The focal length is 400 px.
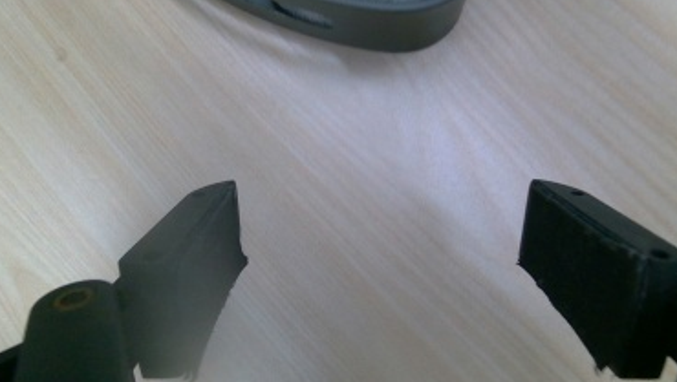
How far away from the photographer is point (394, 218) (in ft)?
0.56

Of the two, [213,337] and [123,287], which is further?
[213,337]

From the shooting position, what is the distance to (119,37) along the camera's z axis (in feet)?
0.59

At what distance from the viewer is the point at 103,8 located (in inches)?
7.07

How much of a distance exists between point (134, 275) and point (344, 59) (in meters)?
0.13

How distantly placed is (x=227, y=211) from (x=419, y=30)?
0.10m

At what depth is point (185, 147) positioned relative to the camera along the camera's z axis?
0.580 ft

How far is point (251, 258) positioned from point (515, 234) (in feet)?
0.37

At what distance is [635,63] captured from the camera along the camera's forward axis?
162 millimetres

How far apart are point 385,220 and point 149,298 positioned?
0.12 metres

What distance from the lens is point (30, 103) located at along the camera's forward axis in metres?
0.18

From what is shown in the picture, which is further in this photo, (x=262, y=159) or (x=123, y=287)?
(x=262, y=159)

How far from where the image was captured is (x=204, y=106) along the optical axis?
176 mm

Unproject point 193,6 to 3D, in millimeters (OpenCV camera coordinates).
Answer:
(-65, -83, 177)

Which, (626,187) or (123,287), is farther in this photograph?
(626,187)

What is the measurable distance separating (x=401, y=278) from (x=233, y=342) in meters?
0.08

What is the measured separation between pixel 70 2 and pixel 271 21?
0.10 meters

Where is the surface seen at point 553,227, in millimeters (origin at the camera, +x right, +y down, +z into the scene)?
(46, 8, 85)

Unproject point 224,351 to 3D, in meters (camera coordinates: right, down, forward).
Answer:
(-0.050, 0.070, 0.176)

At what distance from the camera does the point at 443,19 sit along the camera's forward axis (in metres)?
0.14

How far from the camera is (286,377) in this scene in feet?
0.57
